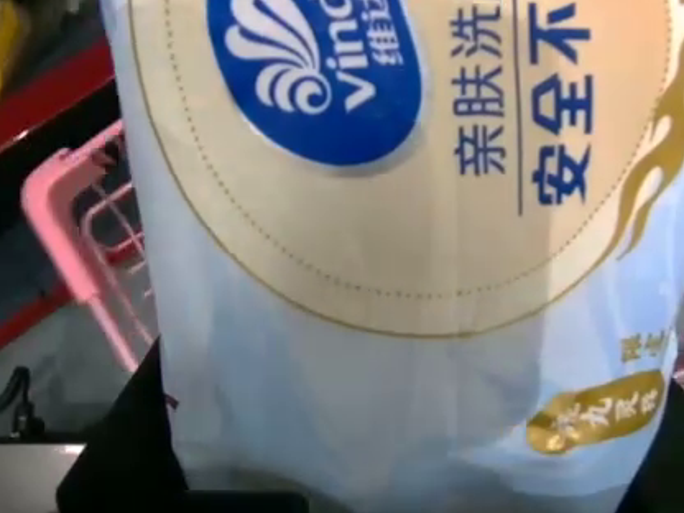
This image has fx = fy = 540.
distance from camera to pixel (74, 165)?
approximately 29.4 cm

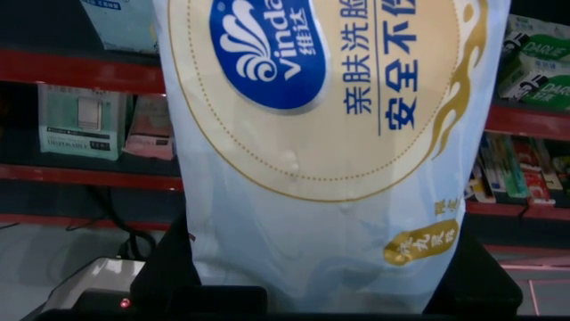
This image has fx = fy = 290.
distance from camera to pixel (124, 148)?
approximately 71.7 cm

